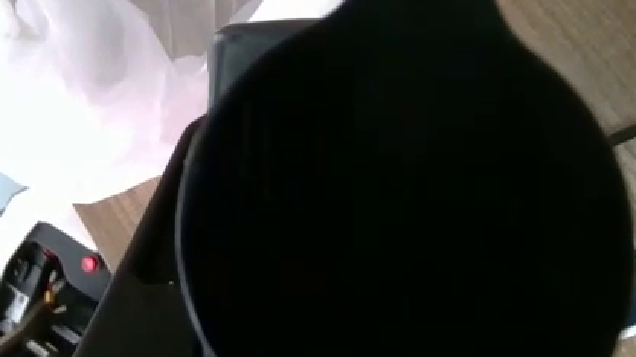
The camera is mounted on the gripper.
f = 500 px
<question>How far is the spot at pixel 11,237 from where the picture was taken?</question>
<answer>0.820 m</answer>
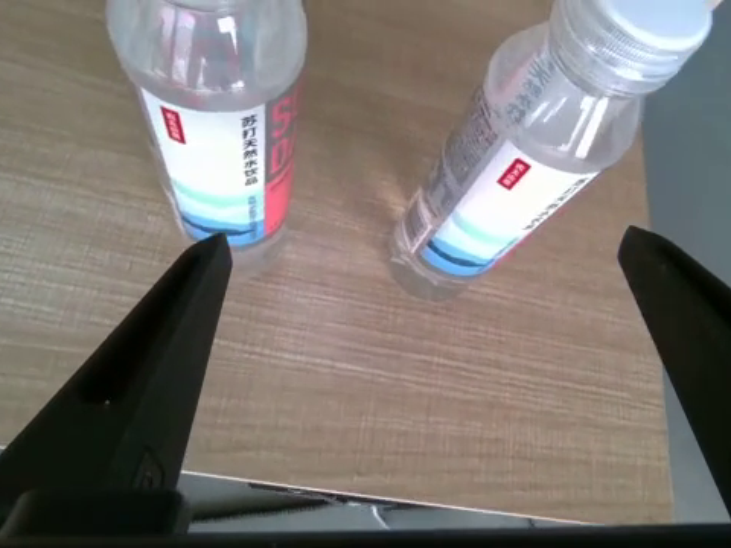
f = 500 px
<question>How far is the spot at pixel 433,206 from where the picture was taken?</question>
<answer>0.236 m</answer>
